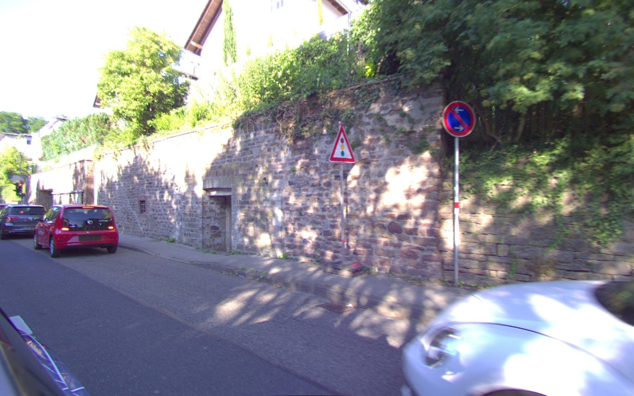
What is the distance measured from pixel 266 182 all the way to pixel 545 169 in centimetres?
596

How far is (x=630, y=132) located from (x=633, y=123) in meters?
0.67

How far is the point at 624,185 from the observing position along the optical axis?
449cm

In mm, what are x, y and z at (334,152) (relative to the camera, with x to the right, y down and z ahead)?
(441, -848, 6420)

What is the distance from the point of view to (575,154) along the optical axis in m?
4.92

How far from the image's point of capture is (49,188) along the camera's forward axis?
25.3 meters

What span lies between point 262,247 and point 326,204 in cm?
243

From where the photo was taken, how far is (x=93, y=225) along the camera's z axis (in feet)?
31.0

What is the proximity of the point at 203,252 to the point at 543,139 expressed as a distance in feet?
30.3

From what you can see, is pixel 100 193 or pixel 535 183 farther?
pixel 100 193

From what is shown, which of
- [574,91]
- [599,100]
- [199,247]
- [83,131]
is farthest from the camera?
[83,131]

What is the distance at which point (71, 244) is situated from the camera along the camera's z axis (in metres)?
9.02

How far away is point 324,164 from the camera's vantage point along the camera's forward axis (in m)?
7.52

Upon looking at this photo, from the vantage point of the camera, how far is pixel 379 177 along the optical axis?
6564 millimetres

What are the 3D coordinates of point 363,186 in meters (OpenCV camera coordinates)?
(1.06, -0.21, 6.85)

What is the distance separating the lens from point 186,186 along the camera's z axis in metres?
11.4

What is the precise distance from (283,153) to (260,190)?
1.24 m

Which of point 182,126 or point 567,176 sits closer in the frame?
point 567,176

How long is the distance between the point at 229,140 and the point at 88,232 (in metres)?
4.69

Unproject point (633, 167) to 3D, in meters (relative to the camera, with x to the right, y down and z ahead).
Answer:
(4.05, -0.36, 4.15)

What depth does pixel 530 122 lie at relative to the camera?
570 cm

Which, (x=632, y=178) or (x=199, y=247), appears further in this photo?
(x=199, y=247)

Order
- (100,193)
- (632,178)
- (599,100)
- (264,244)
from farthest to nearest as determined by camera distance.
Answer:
(100,193), (264,244), (599,100), (632,178)
